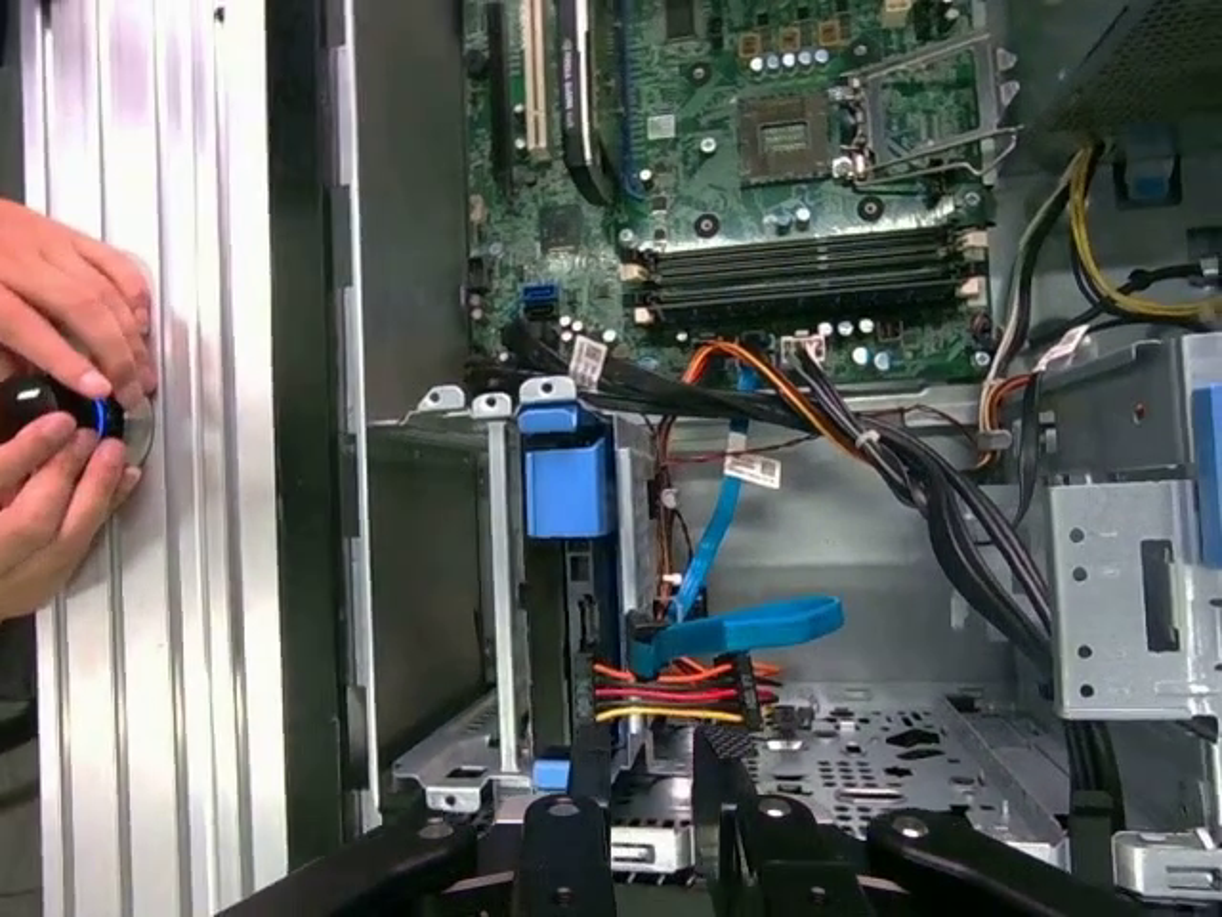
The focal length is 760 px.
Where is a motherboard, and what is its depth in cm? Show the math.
Position in the image: (697, 170)
Edges: (470, 191), (990, 191)
Apparent size = 990 - 470 = 520 px
Actual size ≈ 24.8 cm
Distance from the camera = focal length * actual size / apparent size = 760 * 24.8 / 520 = 36.2 cm
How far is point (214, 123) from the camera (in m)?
0.440
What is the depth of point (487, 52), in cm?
38.2
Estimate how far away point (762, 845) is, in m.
0.102
